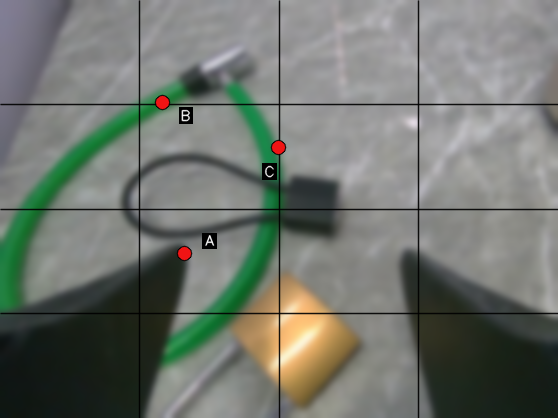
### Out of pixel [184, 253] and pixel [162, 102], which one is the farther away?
pixel [162, 102]

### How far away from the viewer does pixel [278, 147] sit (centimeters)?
27.8 centimeters

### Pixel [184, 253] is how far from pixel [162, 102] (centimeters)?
20.1 centimeters

